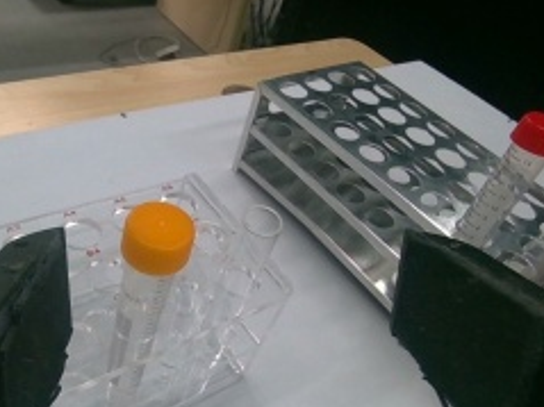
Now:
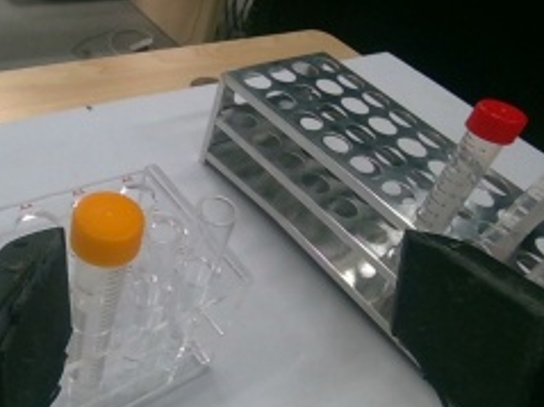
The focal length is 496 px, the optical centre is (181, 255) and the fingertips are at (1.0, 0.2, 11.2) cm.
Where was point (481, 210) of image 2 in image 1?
[523, 223]
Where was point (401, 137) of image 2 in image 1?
[440, 148]
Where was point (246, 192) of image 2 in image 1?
[280, 200]
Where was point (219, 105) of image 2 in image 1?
[254, 114]
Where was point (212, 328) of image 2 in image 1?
[249, 337]
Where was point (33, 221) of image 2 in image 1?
[74, 227]
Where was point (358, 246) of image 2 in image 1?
[393, 256]
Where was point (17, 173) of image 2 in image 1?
[55, 179]
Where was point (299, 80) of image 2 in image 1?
[334, 90]
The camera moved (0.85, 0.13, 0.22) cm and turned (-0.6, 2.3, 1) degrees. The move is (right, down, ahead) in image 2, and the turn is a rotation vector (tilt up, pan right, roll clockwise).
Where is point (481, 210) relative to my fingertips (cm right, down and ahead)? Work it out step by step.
In image 1: (523, 223)
Lens distortion: small
Without the rotation = (523, 223) rotated by (0.6, -2.3, -1) degrees = (494, 213)
Disparity in x = 494 − 481 = 13 px
Pixels from centre = 494 − 181 = 313 px
Depth = (focal length × move right − pixels from centre × move ahead) ÷ disparity = (496 × 0.85 − 313 × 0.22) ÷ 13 = (421.6 − 68.86) ÷ 13 = 352.74 ÷ 13 = 27.1 cm
Right of the camera ≈ 16.5 cm
Down from the camera ≈ -2.5 cm
Offset = (right, down, depth) − fingertips = (16.5, -2.5, 27.1) − (1.0, 0.2, 11.2) = (15.5, -2.7, 15.9) cm
Between the fingers? no
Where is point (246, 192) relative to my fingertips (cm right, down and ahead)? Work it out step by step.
In image 1: (280, 200)
Lens distortion: small, but the shift is too small to rely on once the turn is undone
Depth by eye ≈ 34.0 cm
Right of the camera = (x − centre x) × depth ÷ focal length = (246 − 181) × 34.0 ÷ 496 = 4.5 cm
Down from the camera = (y − centre y) × depth ÷ focal length = (192 − 255) × 34.0 ÷ 496 = -4.3 cm
Offset = (right, down, depth) − fingertips = (4.5, -4.3, 34.0) − (1.0, 0.2, 11.2) = (3.5, -4.5, 22.8) cm
Between the fingers? no
